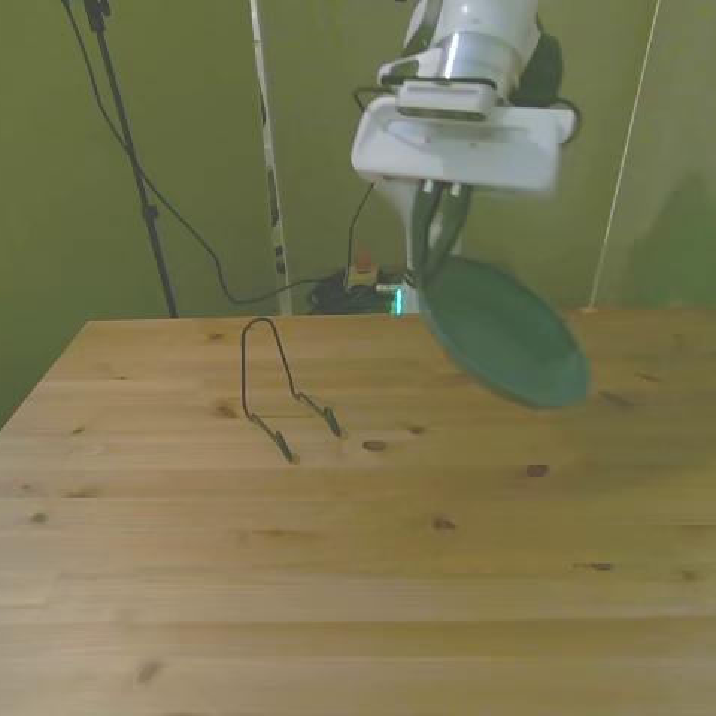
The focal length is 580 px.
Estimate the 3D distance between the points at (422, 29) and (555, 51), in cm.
15.5
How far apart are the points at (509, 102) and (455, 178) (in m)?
0.084
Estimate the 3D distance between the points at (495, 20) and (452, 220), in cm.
17.9
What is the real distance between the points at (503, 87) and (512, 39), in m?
0.043
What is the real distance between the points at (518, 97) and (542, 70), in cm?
11.9
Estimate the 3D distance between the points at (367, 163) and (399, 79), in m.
0.081
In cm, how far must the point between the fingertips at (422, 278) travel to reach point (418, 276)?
0.7
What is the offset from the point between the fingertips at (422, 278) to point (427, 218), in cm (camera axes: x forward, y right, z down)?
-0.7, 0.3, -5.6
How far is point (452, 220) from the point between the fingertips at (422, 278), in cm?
6.1
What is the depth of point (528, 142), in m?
0.515
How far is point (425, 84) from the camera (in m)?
0.538
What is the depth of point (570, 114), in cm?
51.8
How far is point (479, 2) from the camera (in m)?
0.522
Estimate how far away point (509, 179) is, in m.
0.519
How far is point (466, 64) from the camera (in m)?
0.518
